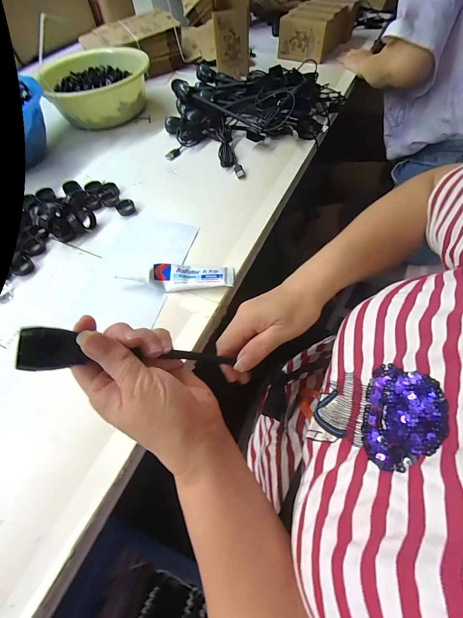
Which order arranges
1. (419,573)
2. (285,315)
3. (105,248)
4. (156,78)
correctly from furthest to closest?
(156,78)
(105,248)
(285,315)
(419,573)

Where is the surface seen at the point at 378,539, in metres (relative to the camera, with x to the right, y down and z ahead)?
(0.075, 0.118, 0.140)

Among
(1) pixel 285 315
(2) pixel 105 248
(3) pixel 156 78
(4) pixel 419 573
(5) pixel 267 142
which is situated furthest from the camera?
(3) pixel 156 78

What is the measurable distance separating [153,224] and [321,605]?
0.433 meters

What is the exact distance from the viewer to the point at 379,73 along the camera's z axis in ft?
1.713

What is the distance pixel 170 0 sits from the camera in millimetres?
826

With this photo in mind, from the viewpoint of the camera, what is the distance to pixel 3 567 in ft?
0.728

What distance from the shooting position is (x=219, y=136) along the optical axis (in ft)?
1.726

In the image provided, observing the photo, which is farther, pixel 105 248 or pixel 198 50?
pixel 198 50

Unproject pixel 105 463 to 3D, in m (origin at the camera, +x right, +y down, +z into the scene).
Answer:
(-0.119, 0.146, 0.259)

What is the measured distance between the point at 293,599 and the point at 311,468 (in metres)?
0.074

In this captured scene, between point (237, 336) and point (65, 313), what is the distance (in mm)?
241

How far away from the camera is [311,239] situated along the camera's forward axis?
72.4cm

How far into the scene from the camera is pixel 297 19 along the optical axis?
2.249 ft

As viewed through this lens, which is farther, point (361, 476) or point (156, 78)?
point (156, 78)

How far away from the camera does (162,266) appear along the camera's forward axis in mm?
356

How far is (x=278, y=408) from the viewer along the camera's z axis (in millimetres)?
298

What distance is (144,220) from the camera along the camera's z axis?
426mm

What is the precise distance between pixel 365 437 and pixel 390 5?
1293mm

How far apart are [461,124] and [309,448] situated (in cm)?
68.9

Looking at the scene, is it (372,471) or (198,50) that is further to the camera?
(198,50)

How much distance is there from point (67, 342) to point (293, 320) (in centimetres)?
18.3

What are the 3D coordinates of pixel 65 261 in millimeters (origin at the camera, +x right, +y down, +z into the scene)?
(-238, -68, 393)
